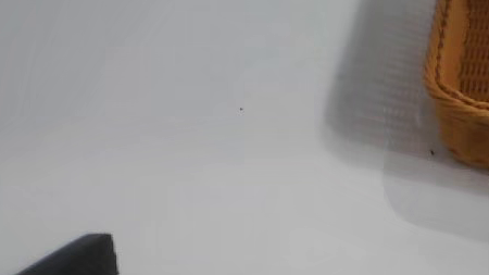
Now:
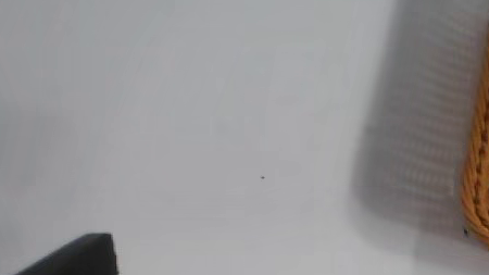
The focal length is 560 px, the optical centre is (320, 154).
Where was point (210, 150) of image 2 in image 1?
[190, 90]
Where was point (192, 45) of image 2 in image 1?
[179, 16]
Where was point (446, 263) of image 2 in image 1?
[414, 176]
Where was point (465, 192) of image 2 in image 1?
[428, 74]
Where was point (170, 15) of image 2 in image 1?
out of view
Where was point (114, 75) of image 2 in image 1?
[105, 36]
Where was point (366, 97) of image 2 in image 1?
[336, 53]
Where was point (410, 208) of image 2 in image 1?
[378, 133]
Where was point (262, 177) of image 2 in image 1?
[239, 110]
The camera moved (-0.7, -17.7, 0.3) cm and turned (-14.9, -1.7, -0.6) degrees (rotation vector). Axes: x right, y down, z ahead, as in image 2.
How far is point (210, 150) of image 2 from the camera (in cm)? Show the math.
In image 1: (190, 90)
Lens distortion: small
With the camera's turn undone = (190, 90) rotated by (14.9, 1.7, 0.6) degrees = (201, -66)
Disparity in y = -66 - 150 = -216 px
Pixels from centre = -66 - 154 = -220 px
Depth = (focal length × move down - pixels from centre × move ahead) / disparity = (560 × (-17.7) - (-220) × 0.3) / (-216) = (-9912 - (-66)) / (-216) = -9846 / (-216) = 45.6 cm
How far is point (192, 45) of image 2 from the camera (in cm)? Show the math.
In image 1: (179, 16)
Lens distortion: small
With the camera's turn undone = (179, 16) rotated by (14.9, 1.7, 0.6) degrees = (185, -153)
Disparity in y = -153 - 45 = -198 px
Pixels from centre = -153 - 154 = -307 px
Depth = (focal length × move down - pixels from centre × move ahead) / disparity = (560 × (-17.7) - (-307) × 0.3) / (-198) = (-9912 - (-92.1)) / (-198) = -9819.9 / (-198) = 49.6 cm
